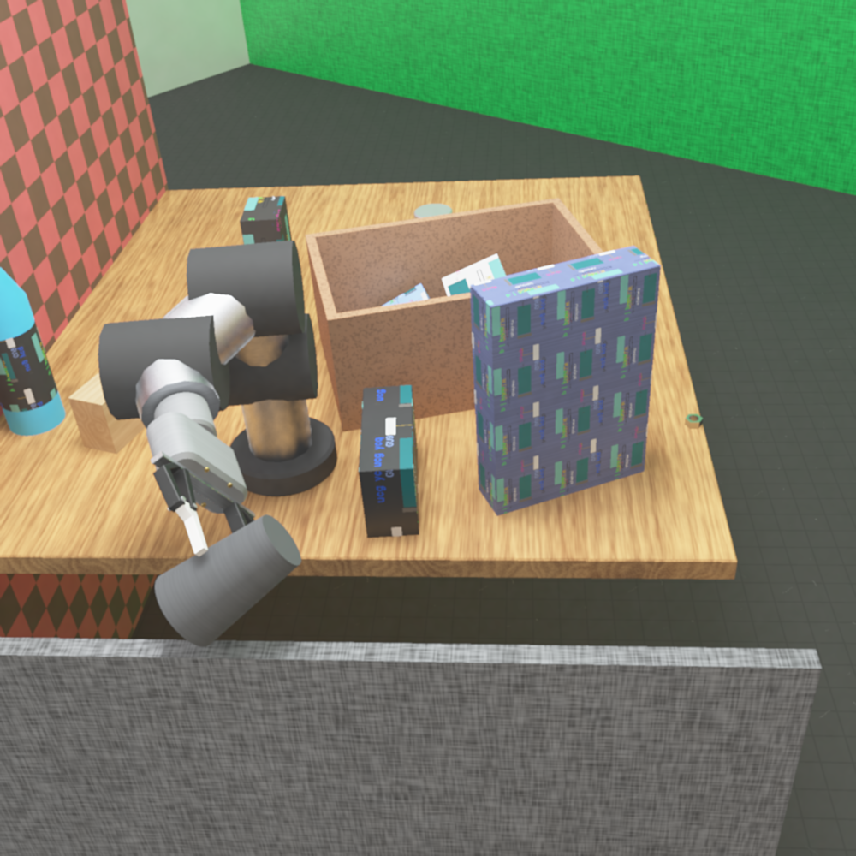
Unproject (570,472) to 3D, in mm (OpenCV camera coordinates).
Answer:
(167, 53, 1168)

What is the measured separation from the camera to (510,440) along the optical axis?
110.7cm

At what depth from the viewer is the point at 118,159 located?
5.965 ft

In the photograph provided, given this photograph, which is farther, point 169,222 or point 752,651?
point 169,222

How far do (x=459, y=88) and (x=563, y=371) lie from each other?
3.377 m

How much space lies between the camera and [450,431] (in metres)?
1.306

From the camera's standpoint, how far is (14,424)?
4.436ft

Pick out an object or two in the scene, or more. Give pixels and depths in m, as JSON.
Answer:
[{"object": "box", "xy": [562, 376], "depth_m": 1.085}]

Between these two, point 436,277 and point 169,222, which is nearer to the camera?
point 436,277

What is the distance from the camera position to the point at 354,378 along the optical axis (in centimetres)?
127.8

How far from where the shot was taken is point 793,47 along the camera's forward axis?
317.2cm

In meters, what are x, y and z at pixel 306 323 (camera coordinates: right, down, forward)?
(-0.140, -0.119, 1.140)

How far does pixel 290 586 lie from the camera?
1.944 metres

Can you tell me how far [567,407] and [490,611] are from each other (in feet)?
2.727

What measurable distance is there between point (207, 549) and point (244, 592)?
4.7 cm

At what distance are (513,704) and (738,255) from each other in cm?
239.2

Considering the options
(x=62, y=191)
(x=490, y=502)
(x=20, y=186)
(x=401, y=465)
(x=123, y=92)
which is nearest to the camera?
(x=401, y=465)

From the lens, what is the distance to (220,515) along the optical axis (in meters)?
1.196
